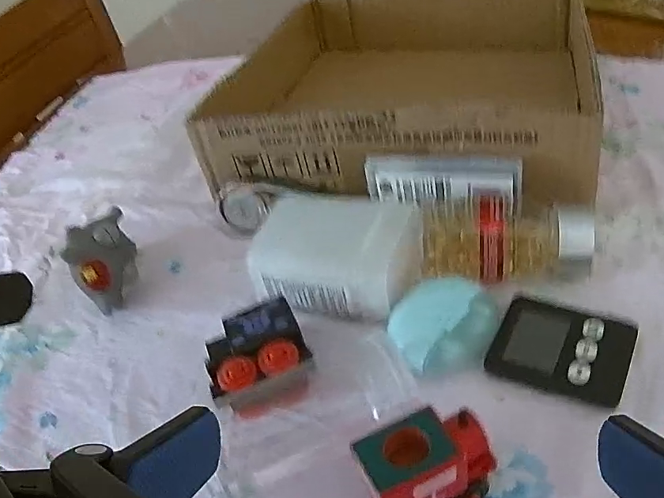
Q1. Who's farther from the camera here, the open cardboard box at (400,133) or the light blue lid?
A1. The open cardboard box.

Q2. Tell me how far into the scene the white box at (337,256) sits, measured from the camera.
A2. 11.7 in.

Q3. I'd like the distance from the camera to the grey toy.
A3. 12.3 in.

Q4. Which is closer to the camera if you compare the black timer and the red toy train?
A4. The red toy train.

